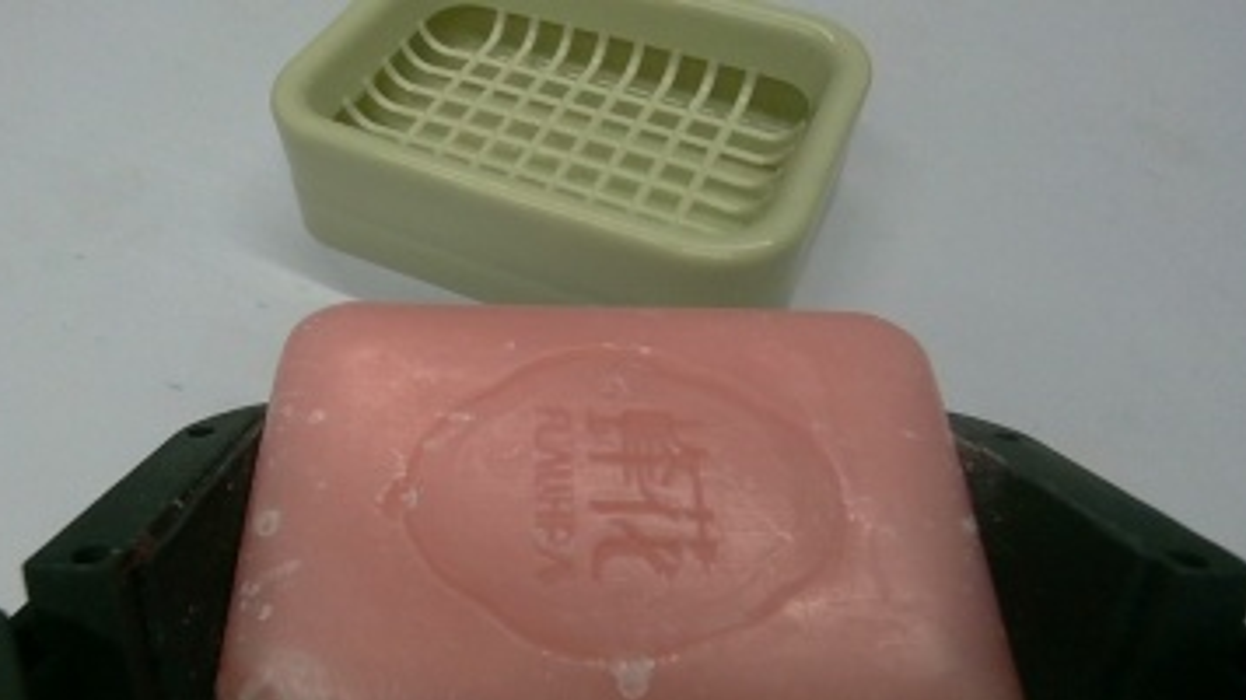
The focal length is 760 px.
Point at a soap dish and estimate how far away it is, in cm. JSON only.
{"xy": [575, 141], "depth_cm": 17.9}
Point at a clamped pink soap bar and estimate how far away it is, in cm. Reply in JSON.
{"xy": [610, 540], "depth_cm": 7.3}
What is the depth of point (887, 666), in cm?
6.7
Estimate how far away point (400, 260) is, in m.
0.18
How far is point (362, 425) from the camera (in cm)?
8.0
